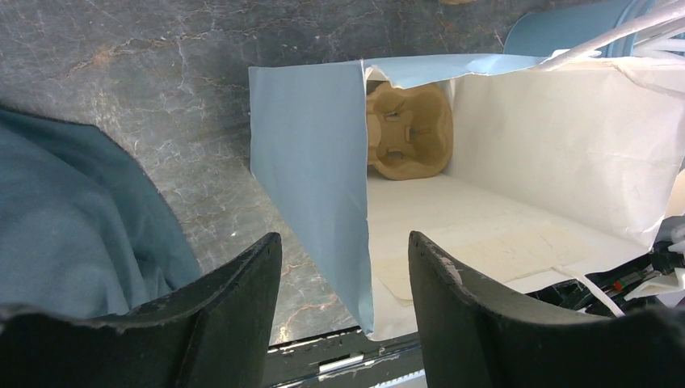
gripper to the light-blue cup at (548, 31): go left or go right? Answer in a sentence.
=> Horizontally, the light-blue cup at (548, 31) is offset from the gripper to the right.
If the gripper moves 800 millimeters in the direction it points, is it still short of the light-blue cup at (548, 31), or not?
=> No
